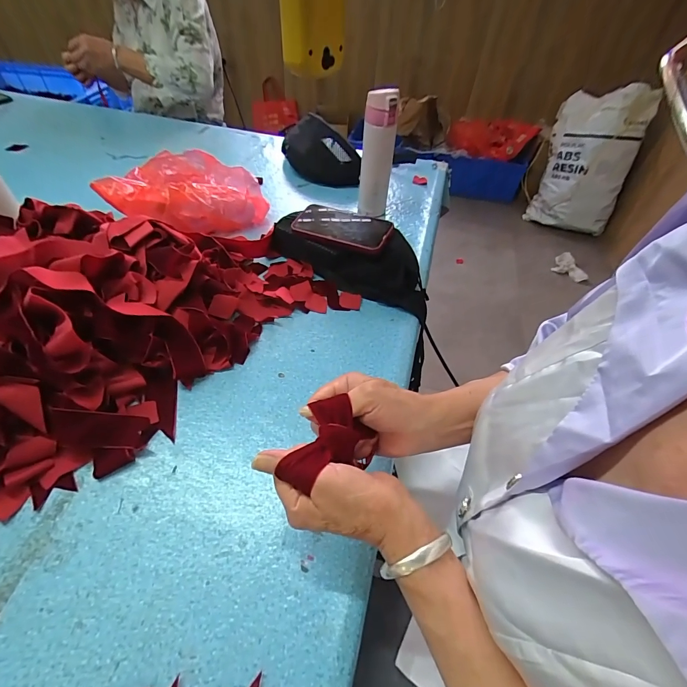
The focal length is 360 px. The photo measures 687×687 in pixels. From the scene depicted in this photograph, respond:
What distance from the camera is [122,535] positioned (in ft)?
1.157

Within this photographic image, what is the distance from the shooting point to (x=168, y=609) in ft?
1.044

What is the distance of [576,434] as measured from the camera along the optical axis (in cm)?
21.4

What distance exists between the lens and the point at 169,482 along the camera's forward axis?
1.265ft

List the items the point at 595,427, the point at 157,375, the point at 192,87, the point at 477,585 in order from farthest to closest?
the point at 192,87 → the point at 157,375 → the point at 477,585 → the point at 595,427

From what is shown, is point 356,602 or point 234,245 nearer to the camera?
point 356,602

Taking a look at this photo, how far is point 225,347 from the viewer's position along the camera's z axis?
488 millimetres

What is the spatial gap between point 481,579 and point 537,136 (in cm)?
252.4

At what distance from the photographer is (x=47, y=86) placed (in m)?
1.563

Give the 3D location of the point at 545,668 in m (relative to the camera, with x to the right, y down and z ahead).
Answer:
(0.103, 0.165, 0.181)

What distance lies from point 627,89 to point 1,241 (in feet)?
7.892

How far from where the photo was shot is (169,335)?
462 mm

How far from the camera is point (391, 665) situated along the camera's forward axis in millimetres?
365

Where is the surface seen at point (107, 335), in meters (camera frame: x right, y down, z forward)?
(-0.293, -0.009, 0.443)

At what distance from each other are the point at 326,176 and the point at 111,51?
0.693m

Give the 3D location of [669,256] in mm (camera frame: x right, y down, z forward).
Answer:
(200, -54, 219)

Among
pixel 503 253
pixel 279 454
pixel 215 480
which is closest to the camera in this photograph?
pixel 279 454

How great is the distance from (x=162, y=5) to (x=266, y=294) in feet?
3.451

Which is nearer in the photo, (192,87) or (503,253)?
(192,87)

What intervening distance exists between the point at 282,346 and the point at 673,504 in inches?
17.14

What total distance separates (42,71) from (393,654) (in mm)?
2324

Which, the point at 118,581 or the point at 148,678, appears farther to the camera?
the point at 118,581

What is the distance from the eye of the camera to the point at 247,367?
490 mm
